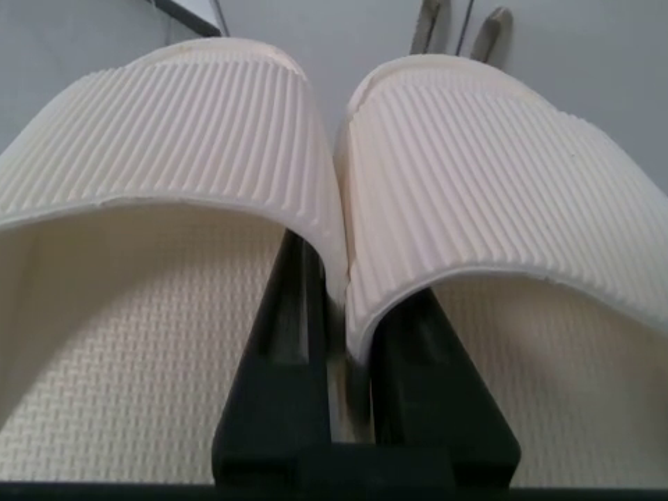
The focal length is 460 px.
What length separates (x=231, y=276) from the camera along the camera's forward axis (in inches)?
4.96

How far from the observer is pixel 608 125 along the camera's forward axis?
275mm

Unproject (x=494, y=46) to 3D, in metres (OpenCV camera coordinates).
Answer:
(0.096, -0.124, 0.281)

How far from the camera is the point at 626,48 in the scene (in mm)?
235

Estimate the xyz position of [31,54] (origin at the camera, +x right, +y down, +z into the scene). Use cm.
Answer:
(-86.5, -55.9, 124.2)

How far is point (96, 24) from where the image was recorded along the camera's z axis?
1252 millimetres

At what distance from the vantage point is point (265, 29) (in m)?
0.425

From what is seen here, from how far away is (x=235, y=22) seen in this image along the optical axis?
0.444 m

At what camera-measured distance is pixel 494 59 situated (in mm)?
288

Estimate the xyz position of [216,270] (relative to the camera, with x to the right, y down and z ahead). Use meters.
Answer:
(-0.033, 0.006, 0.127)

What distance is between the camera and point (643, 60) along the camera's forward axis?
23.4 cm

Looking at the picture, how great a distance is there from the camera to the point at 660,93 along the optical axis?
243mm
